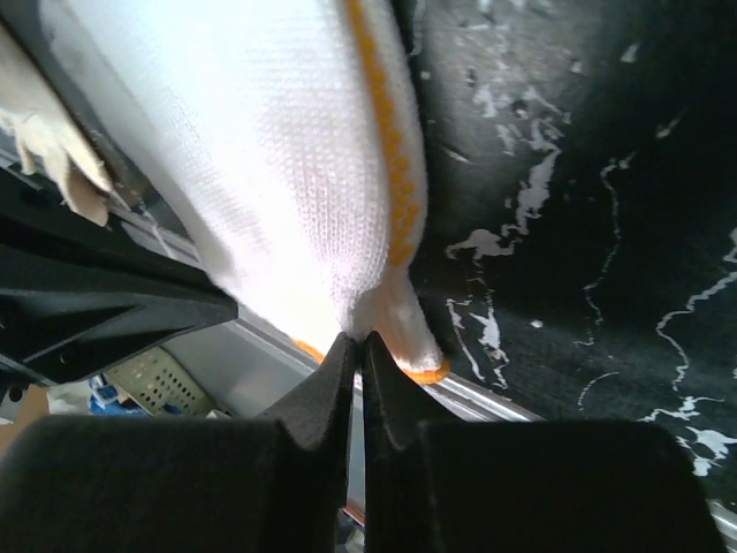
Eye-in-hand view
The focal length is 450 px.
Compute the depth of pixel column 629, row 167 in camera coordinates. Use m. about 0.084 m
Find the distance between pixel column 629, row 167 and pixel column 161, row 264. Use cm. about 16.1 cm
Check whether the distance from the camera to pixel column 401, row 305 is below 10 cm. no
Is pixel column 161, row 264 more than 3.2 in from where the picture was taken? yes
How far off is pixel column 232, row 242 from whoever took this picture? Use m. about 0.162 m
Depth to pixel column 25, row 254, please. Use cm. about 15.0 cm
